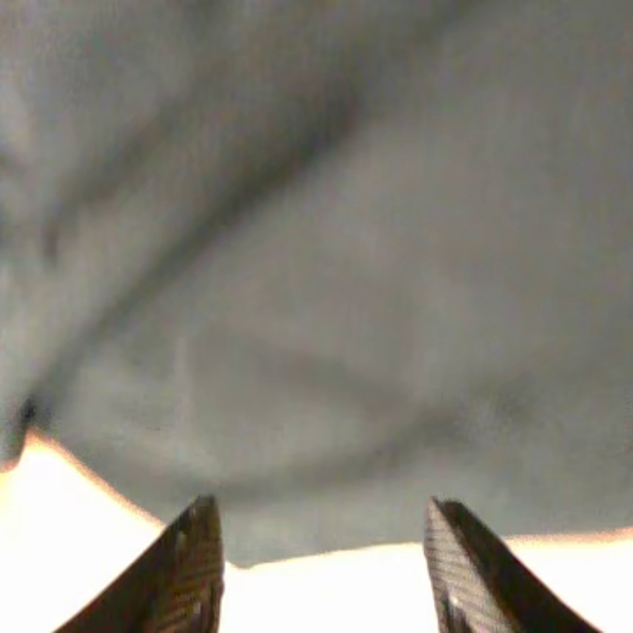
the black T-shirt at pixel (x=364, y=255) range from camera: 8 in
